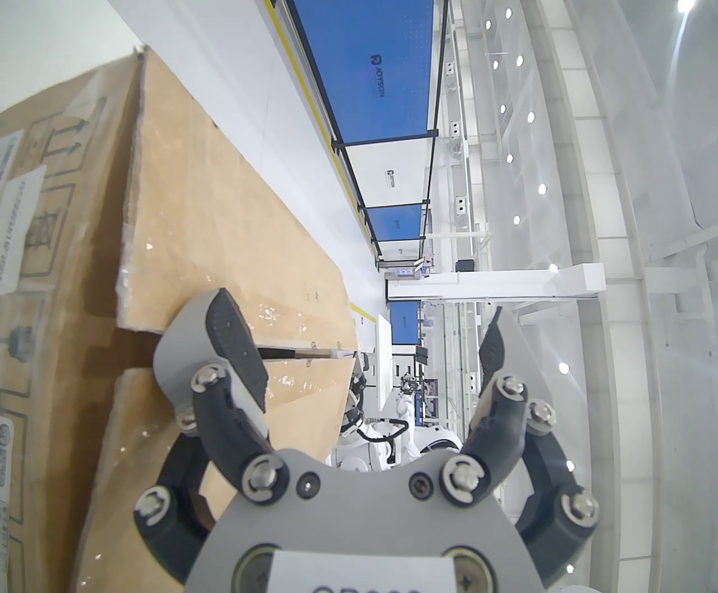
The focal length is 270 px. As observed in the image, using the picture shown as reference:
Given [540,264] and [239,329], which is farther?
[540,264]

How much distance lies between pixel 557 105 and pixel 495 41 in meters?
2.644

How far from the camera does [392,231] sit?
4963mm

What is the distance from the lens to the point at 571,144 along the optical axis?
14.846ft

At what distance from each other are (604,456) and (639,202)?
13.371 ft

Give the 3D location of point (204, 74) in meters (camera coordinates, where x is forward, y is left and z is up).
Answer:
(1.081, 0.693, 0.952)

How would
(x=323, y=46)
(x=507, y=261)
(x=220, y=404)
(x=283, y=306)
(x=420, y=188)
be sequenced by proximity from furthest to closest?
(x=507, y=261) → (x=420, y=188) → (x=323, y=46) → (x=283, y=306) → (x=220, y=404)

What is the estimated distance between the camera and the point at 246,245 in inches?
5.87

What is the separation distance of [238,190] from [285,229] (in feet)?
0.188

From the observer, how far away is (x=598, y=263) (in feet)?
13.515

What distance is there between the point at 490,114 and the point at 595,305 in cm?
479.1

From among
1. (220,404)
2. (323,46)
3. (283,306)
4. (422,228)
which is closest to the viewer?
(220,404)

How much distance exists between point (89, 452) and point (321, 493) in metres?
0.082

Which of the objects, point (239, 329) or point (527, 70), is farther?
point (527, 70)

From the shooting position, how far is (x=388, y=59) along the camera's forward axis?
203.8 centimetres

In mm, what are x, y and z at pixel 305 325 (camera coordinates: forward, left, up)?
(219, 48, -23)

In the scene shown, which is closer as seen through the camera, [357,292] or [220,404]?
[220,404]

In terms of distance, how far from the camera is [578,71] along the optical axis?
4.263 meters

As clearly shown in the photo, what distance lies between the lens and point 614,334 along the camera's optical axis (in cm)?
399.4

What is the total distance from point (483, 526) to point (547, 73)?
725.0 centimetres

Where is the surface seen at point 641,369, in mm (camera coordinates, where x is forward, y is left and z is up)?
(3833, -4253, -1131)

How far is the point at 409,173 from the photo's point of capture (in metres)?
3.395

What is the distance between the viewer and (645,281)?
150.42 inches
